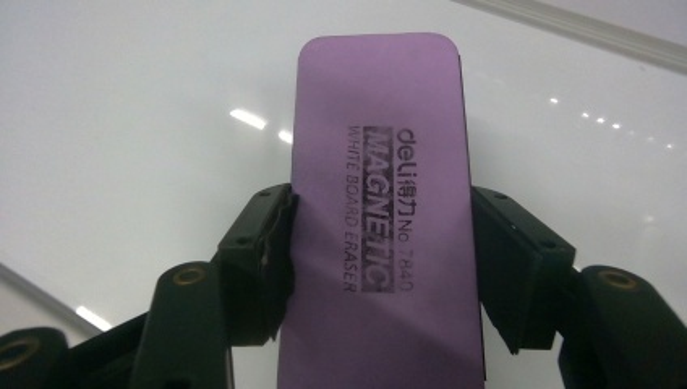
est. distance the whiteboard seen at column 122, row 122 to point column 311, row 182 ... 14.5 centimeters
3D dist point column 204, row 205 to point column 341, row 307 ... 10.7 centimeters
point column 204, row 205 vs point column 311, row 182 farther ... point column 204, row 205
